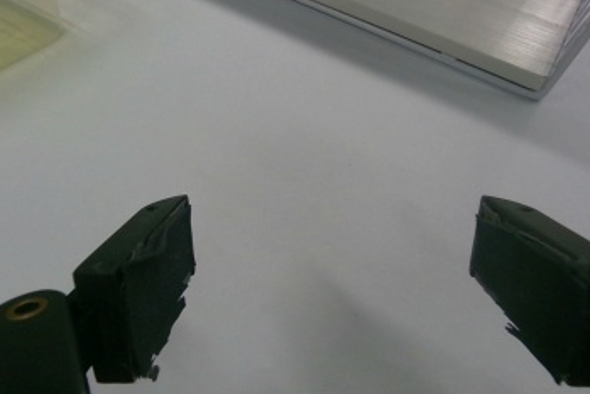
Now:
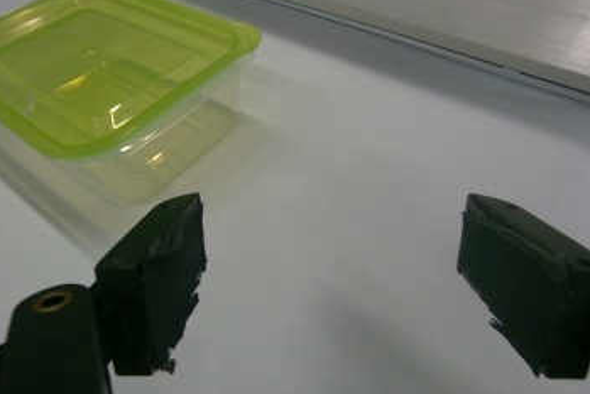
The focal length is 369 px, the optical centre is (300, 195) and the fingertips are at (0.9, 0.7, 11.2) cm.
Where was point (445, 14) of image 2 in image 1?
out of view
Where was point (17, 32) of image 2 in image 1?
out of view
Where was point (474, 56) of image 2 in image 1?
[414, 40]
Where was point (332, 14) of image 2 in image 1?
out of view
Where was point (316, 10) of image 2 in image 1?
out of view
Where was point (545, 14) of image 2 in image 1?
[482, 5]
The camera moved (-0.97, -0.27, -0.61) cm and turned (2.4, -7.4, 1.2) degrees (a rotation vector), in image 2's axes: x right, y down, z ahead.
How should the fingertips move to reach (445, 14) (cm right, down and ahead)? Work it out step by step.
In image 1: out of view, so can't triangulate
Estimated depth ≈ 26.1 cm
Right of the camera ≈ 10.4 cm
Down from the camera ≈ -13.0 cm
From the fingertips = (right, down, depth) − fingertips = (10.4, -13.0, 26.1) − (0.9, 0.7, 11.2) = (9.5, -13.7, 14.9) cm
Is that point where the fingertips would close? no
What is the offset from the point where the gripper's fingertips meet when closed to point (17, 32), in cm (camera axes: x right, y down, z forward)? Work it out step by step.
In image 1: out of view, so can't triangulate
Estimated depth ≈ 21.0 cm
Right of the camera ≈ -16.3 cm
Down from the camera ≈ -9.4 cm
From the fingertips = (right, down, depth) − fingertips = (-16.3, -9.4, 21.0) − (0.9, 0.7, 11.2) = (-17.2, -10.1, 9.8) cm
Is that point where the fingertips would close? no
